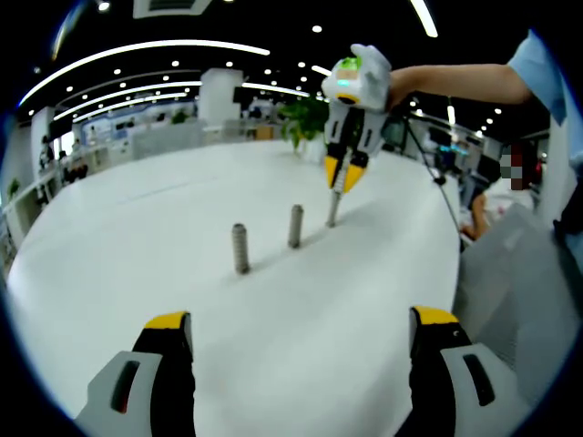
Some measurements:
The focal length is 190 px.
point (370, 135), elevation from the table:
15.2 cm
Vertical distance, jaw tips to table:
4.7 cm
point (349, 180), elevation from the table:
8.3 cm
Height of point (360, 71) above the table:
22.2 cm
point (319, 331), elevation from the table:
0.0 cm
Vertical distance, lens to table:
15.5 cm
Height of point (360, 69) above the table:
22.5 cm
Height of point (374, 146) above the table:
13.8 cm
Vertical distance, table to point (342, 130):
15.0 cm
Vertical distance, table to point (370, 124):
16.7 cm
